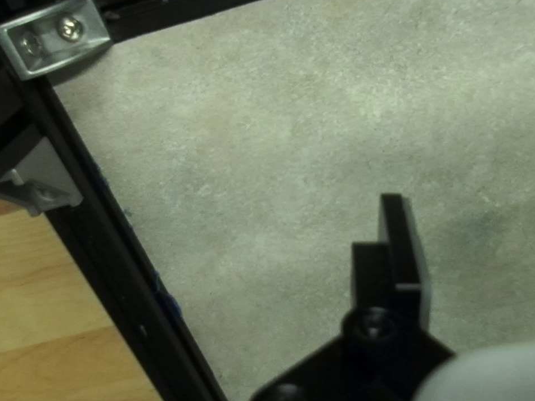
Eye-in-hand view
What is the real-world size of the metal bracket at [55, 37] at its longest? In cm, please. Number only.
3.5

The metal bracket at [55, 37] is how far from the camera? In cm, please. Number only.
21.4

